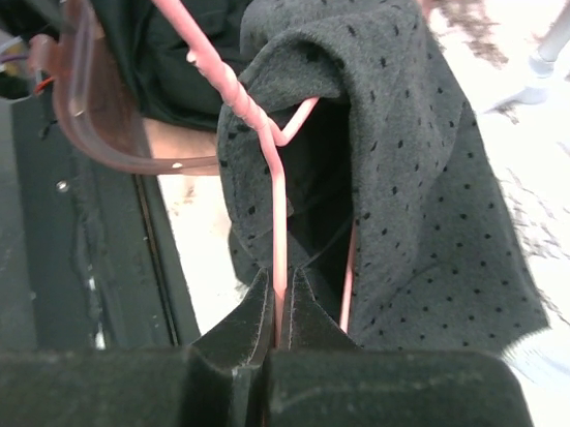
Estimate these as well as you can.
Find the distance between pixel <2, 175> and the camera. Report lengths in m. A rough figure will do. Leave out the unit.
0.46

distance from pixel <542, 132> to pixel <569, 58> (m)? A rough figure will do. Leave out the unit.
0.09

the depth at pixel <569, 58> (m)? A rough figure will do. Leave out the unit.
0.42

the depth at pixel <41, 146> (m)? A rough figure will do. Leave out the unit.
0.47

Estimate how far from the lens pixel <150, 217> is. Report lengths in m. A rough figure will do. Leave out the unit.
0.43

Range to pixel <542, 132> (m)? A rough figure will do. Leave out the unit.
0.42

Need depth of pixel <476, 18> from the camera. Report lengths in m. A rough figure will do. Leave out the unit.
0.48

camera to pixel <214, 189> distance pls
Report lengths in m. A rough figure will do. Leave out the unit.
0.43

